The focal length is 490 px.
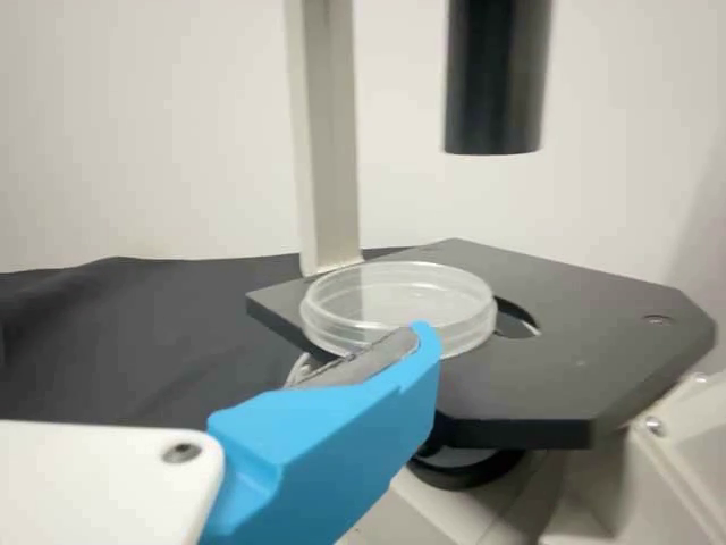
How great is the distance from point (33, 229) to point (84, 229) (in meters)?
0.109

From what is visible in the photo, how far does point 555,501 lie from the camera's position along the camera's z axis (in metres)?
0.239

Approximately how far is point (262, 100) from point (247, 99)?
0.030 meters

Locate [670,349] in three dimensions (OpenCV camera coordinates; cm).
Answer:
(13.2, 3.3, 21.4)

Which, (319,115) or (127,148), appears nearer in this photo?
(319,115)

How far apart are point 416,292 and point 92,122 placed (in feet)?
3.271

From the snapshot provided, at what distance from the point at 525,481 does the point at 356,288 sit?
135 mm

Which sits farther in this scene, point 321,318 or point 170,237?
point 170,237

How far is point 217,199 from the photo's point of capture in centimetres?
108.3

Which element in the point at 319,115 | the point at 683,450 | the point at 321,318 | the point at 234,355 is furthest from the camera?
the point at 234,355

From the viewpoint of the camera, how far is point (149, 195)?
42.42 inches

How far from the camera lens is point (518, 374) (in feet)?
0.648

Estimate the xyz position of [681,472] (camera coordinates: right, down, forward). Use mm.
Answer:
(110, 70, 174)

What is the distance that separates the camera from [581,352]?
21.3cm

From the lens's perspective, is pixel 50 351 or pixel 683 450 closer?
pixel 683 450

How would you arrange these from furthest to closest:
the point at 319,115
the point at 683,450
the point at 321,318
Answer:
1. the point at 319,115
2. the point at 321,318
3. the point at 683,450

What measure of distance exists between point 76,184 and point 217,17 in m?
0.460

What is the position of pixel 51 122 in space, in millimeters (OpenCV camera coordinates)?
(-638, -305, 1022)

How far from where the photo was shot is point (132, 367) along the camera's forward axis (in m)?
0.635

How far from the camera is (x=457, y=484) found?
0.836 feet

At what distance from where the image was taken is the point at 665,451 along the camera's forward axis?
178 millimetres

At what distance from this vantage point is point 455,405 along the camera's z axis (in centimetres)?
17.9

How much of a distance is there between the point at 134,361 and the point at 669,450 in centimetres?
62.8
